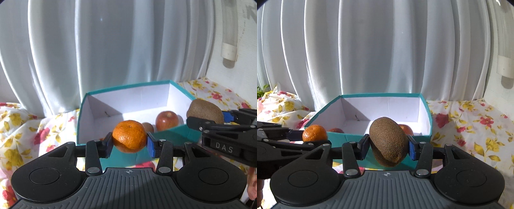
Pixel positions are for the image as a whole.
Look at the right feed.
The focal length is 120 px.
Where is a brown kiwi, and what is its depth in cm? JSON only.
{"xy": [388, 141], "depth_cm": 11.4}
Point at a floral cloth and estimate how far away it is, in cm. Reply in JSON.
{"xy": [473, 128], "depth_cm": 33.3}
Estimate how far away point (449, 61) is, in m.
0.423
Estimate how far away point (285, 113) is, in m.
0.393
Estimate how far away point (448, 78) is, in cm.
46.4
